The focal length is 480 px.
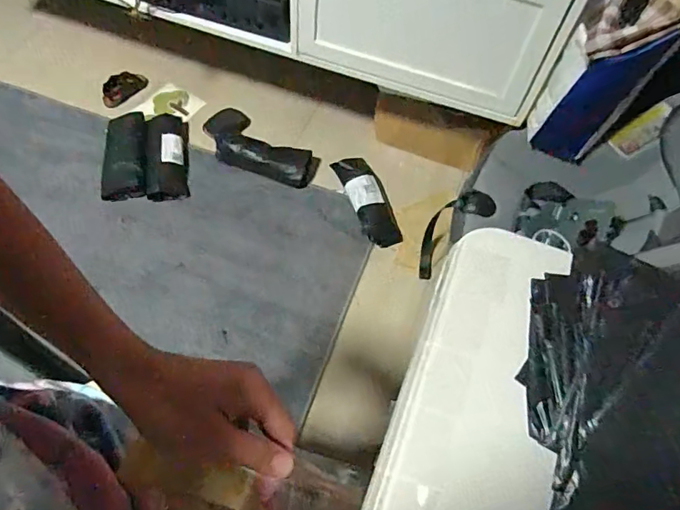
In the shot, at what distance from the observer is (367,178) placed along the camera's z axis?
1.342 metres

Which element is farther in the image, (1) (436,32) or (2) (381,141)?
(2) (381,141)

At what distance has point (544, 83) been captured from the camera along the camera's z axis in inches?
40.13

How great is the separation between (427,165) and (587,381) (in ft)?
3.821

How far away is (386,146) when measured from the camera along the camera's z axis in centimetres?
148.0

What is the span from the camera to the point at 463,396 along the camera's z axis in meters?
0.355

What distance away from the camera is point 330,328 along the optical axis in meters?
1.168

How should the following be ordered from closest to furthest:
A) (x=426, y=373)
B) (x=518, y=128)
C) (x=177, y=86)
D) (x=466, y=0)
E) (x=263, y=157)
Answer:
(x=426, y=373), (x=466, y=0), (x=518, y=128), (x=263, y=157), (x=177, y=86)

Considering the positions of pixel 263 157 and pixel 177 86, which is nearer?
pixel 263 157

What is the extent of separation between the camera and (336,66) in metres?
1.197

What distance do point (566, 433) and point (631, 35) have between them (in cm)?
79.5

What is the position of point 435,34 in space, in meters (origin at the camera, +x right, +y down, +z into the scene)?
(0.207, -0.478, 1.046)

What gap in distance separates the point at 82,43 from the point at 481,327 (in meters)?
1.771

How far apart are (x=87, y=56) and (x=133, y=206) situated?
661 millimetres

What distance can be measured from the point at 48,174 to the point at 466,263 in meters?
1.332

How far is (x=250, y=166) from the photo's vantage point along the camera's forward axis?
1392 mm

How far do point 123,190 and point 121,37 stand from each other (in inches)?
26.55

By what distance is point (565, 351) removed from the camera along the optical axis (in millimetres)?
354

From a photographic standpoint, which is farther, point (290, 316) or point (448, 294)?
point (290, 316)

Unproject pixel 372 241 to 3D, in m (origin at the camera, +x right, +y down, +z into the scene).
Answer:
(0.086, -0.034, 1.277)

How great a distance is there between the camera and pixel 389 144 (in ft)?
4.869

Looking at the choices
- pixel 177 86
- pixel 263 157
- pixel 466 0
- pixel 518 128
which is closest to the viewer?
pixel 466 0

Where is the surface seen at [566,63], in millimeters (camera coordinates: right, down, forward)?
(448, -378, 954)
